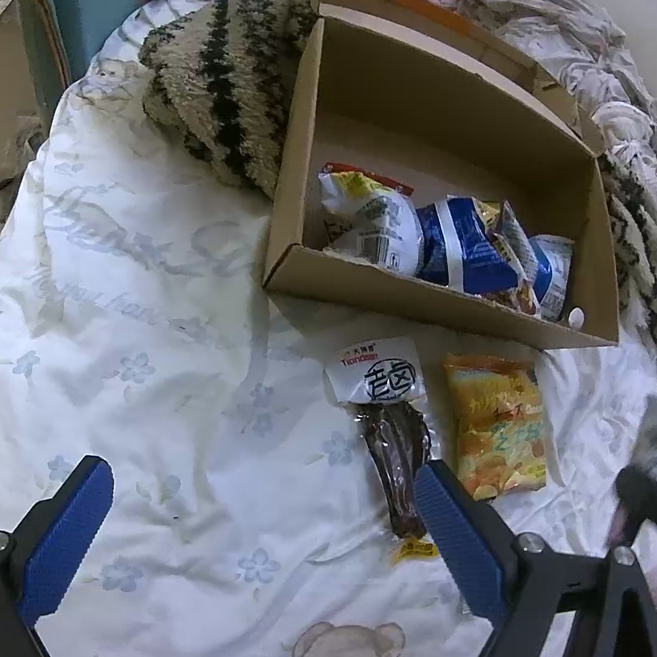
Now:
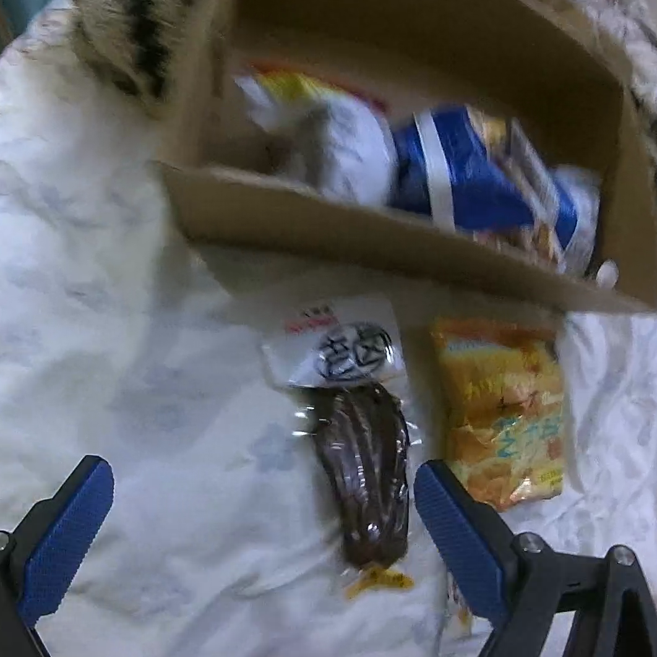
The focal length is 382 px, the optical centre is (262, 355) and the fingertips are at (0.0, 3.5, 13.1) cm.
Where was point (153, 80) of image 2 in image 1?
[229, 152]
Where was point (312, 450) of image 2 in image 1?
[365, 449]
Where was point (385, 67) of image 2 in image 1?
[410, 154]
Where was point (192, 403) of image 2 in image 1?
[279, 415]
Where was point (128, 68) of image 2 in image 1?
[208, 140]
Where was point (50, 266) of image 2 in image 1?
[153, 303]
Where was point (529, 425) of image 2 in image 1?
[517, 428]
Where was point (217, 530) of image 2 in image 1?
[298, 511]
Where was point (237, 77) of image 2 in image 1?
[317, 174]
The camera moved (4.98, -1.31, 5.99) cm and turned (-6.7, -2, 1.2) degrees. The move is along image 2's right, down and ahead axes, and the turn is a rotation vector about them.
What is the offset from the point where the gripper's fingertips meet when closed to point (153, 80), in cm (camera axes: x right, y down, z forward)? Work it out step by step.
Same point in image 1: (229, 152)
Lens distortion: too large to triangulate
Depth ≈ 18.7 cm
Right of the camera ≈ -6.9 cm
Down from the camera ≈ -17.3 cm
From the fingertips = (right, down, depth) - fingertips = (-6.9, -17.3, 18.7) - (0.0, 3.5, 13.1) = (-6.9, -20.8, 5.6) cm
Between the fingers? no
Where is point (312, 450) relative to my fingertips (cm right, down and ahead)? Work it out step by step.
Same point in image 1: (365, 449)
Lens distortion: small
With the camera's turn undone = (365, 449) rotated by (6.7, 2, -1.2) degrees = (379, 401)
Disparity in x = 379 - 312 = 67 px
Pixels from centre = 379 - 262 = 117 px
Depth = (focal length × move right - pixels from centre × move ahead) / disparity = (382 × 4.98 - 117 × 5.99) / 67 = (1902.36 - 700.83) / 67 = 1201.53 / 67 = 17.9 cm
Right of the camera ≈ 2.4 cm
Down from the camera ≈ 4.6 cm
From the fingertips = (right, down, depth) - fingertips = (2.4, 4.6, 17.9) - (0.0, 3.5, 13.1) = (2.4, 1.1, 4.8) cm
Between the fingers? no
